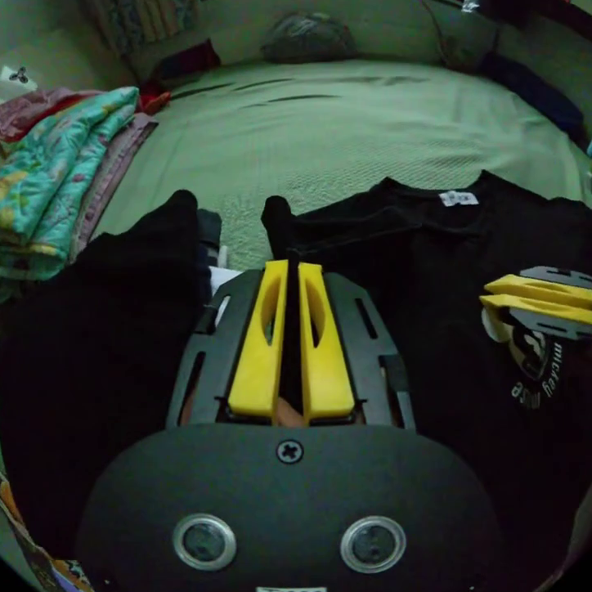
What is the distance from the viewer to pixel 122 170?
0.458 meters

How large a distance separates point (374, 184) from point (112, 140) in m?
0.686

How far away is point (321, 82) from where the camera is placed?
0.602m

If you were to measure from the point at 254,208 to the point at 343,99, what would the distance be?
0.517m

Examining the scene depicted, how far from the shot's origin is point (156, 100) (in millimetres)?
614

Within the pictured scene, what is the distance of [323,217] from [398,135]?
33.0 cm

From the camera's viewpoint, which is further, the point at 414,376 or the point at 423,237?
the point at 423,237

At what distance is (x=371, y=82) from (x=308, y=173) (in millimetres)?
682

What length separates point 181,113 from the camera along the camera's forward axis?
1.985 ft

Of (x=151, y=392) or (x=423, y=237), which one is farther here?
(x=423, y=237)

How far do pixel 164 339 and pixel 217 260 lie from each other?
0.126m

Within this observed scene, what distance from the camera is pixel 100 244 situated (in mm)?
174

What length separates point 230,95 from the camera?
616 millimetres

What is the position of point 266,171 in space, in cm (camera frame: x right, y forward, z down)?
(-5.3, 37.5, -22.6)

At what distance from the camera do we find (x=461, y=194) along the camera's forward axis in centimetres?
31.2

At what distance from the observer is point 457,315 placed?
23.9 cm

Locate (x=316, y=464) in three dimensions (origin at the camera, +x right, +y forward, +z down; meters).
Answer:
(0.005, 0.047, 0.041)

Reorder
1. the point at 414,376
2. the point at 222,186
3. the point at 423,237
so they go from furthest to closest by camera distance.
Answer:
the point at 222,186 > the point at 423,237 > the point at 414,376

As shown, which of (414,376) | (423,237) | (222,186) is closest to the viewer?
(414,376)

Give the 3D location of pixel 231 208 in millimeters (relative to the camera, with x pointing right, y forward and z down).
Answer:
(-104, 344, -140)

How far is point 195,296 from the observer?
7.49 inches

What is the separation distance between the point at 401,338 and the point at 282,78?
1016mm

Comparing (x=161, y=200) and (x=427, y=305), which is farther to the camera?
(x=161, y=200)
